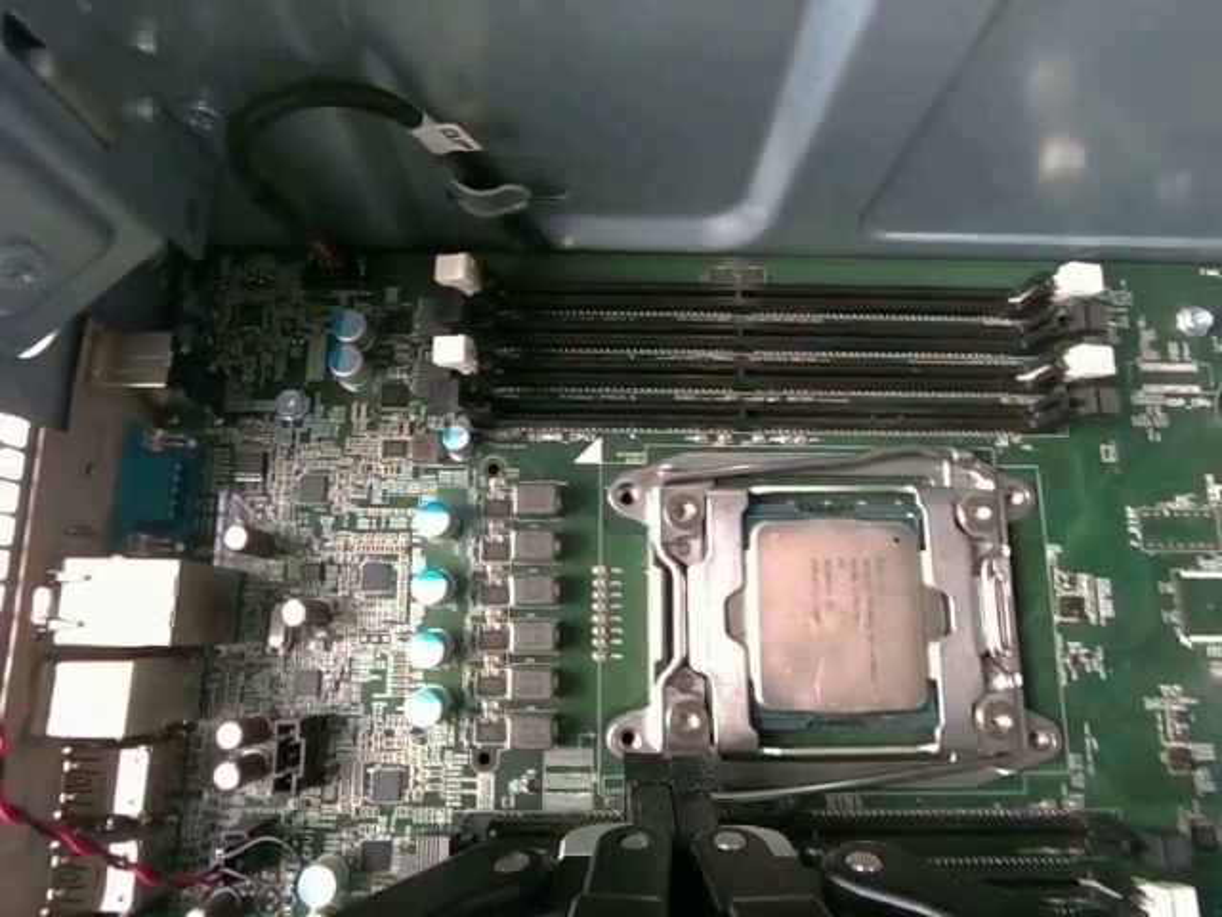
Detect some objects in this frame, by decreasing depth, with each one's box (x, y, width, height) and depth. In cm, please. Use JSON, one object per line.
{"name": "black memory slot", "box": [491, 279, 561, 38], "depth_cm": 18.9}
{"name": "black memory slot", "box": [477, 323, 548, 34], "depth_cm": 18.8}
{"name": "silver cylindrical capacitor", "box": [330, 309, 44, 43], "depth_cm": 17.9}
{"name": "silver cylindrical capacitor", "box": [328, 344, 44, 48], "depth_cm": 17.7}
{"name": "silver cylindrical capacitor", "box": [439, 418, 36, 42], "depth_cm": 17.4}
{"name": "green motherboard", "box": [181, 254, 1041, 644], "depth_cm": 17.4}
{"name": "silver cylindrical capacitor", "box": [412, 501, 48, 40], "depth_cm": 17.1}
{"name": "metal CPU socket bracket", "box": [605, 447, 457, 340], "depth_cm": 17.0}
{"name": "gray square inductor", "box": [747, 518, 183, 196], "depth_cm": 16.9}
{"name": "black cable", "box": [225, 80, 325, 168], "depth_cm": 16.6}
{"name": "silver cylindrical capacitor", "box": [221, 522, 58, 36], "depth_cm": 16.5}
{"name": "silver cylindrical capacitor", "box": [407, 629, 47, 40], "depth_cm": 16.5}
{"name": "silver cylindrical capacitor", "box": [279, 598, 53, 31], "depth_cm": 16.3}
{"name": "silver cylindrical capacitor", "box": [403, 686, 50, 44], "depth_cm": 16.2}
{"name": "silver cylindrical capacitor", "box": [214, 716, 59, 35], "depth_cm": 15.7}
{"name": "silver cylindrical capacitor", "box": [212, 751, 59, 40], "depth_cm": 15.6}
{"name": "silver cylindrical capacitor", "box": [296, 854, 53, 57], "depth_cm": 15.5}
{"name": "red wire", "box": [0, 726, 220, 162], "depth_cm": 13.1}

